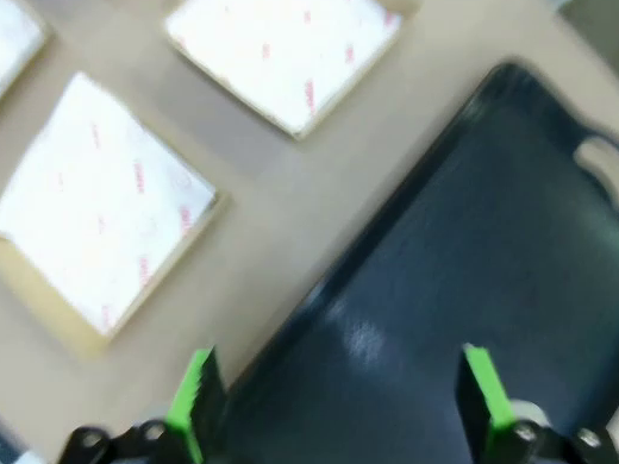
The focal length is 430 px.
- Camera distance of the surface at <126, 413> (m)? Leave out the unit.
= 0.272
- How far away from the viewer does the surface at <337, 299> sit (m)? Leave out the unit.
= 0.286
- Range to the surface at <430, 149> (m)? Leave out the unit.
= 0.280
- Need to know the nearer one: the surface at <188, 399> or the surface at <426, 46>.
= surface at <188, 399>
